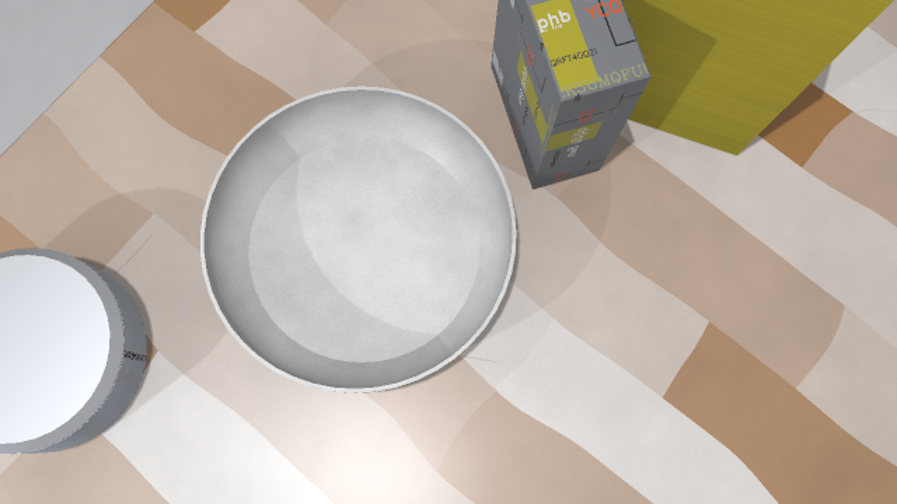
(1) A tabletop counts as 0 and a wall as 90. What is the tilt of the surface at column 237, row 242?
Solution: About 44°
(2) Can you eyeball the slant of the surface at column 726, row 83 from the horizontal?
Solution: About 90°
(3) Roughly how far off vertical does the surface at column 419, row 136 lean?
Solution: About 45°
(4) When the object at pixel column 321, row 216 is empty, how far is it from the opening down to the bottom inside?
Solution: About 0.025 meters
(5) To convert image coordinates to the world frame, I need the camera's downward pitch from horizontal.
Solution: About 77°
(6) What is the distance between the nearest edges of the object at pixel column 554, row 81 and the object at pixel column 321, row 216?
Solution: About 0.015 meters
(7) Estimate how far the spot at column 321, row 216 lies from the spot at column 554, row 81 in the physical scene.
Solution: About 0.140 meters
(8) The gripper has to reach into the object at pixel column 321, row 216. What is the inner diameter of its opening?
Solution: About 0.132 meters
